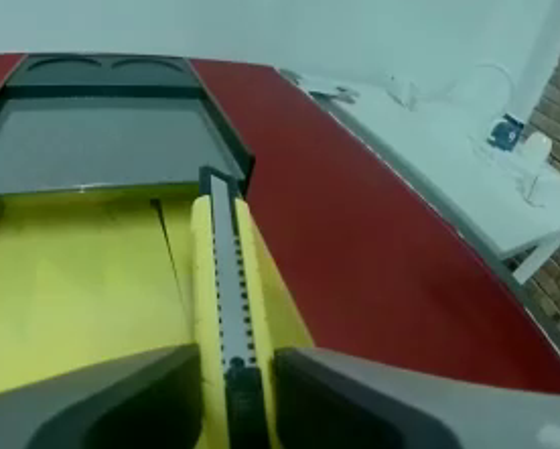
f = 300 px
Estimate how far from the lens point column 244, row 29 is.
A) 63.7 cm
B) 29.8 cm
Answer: A
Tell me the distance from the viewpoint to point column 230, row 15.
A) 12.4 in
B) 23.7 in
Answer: B
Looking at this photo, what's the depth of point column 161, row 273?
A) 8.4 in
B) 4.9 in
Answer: A
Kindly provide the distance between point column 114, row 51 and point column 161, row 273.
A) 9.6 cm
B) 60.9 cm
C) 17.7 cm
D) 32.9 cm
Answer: B
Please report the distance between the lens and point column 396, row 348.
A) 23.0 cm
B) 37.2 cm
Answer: A
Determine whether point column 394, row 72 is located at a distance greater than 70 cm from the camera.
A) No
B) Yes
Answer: B
